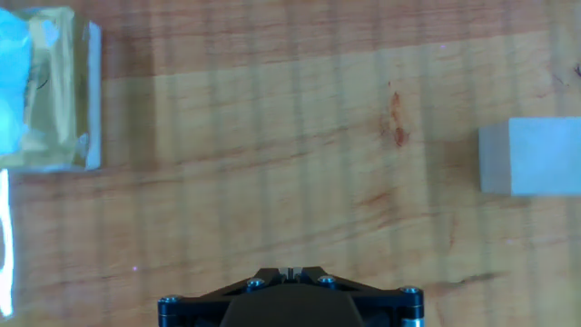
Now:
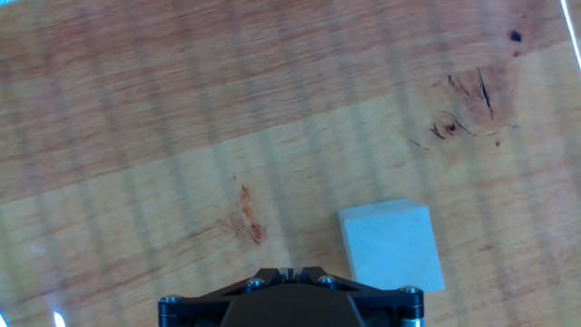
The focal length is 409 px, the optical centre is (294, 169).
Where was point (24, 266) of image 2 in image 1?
[188, 132]
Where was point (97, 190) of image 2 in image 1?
[265, 75]
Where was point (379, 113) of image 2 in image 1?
[531, 47]
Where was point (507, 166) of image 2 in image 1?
out of view
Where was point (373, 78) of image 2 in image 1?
[531, 15]
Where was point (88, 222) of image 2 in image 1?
[252, 102]
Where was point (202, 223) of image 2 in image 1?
[353, 120]
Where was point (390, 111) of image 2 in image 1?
[541, 46]
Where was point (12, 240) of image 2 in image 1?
[180, 106]
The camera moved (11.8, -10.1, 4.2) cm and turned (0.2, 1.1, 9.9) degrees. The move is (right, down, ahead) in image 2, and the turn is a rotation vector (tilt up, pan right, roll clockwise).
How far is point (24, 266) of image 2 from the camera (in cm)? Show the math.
Match in image 1: (188, 132)
Lens distortion: small
Without the rotation = (188, 132) rotated by (-0.2, -1.1, -9.9) degrees = (175, 153)
Disparity in x = 175 - 24 = 151 px
Pixels from centre = 175 - 294 = -119 px
Depth = (focal length × move right - pixels from centre × move ahead) / disparity = (409 × 11.8 - (-119) × 4.2) / 151 = (4826.2 - (-499.8)) / 151 = 5326 / 151 = 35.3 cm
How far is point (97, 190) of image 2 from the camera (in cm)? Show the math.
Match in image 1: (265, 75)
Lens distortion: small
Without the rotation = (265, 75) rotated by (-0.2, -1.1, -9.9) degrees = (242, 83)
Disparity in x = 242 - 97 = 145 px
Pixels from centre = 242 - 294 = -52 px
Depth = (focal length × move right - pixels from centre × move ahead) / disparity = (409 × 11.8 - (-52) × 4.2) / 145 = (4826.2 - (-218.4)) / 145 = 5044.6 / 145 = 34.8 cm
